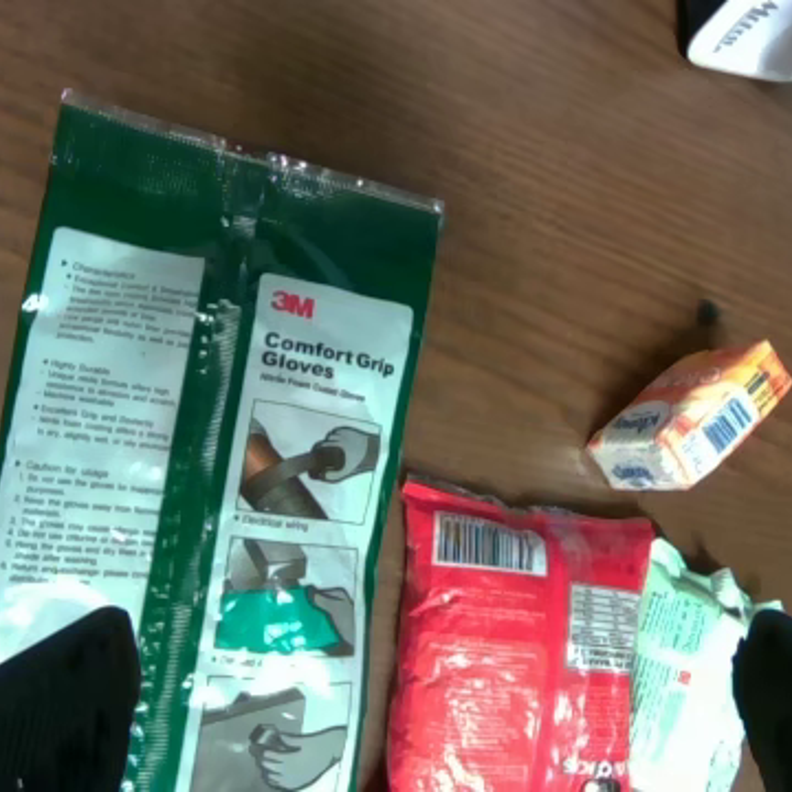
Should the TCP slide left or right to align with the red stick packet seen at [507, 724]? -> right
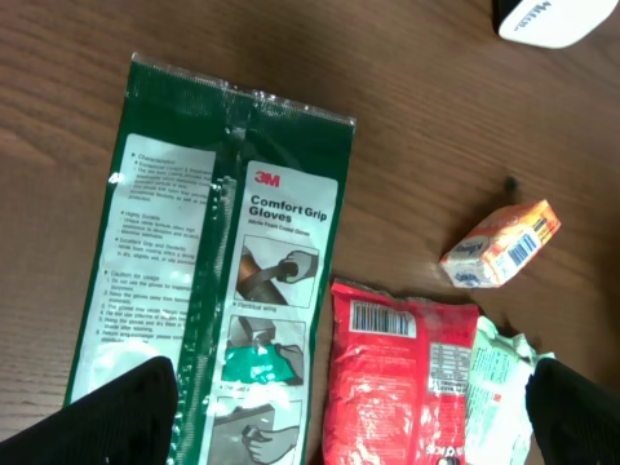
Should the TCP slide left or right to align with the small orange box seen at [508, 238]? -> right
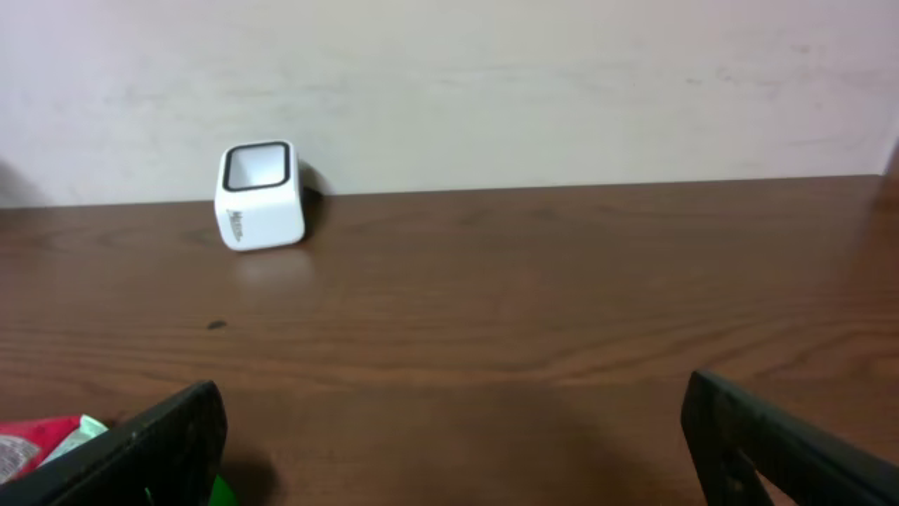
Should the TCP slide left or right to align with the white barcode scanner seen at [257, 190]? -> left
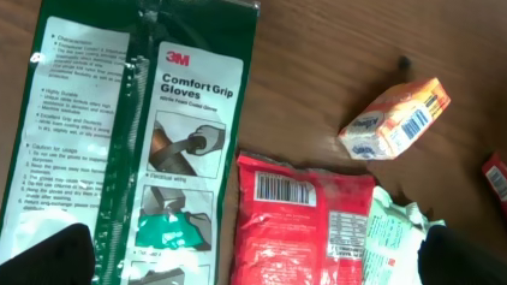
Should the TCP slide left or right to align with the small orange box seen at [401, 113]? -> right
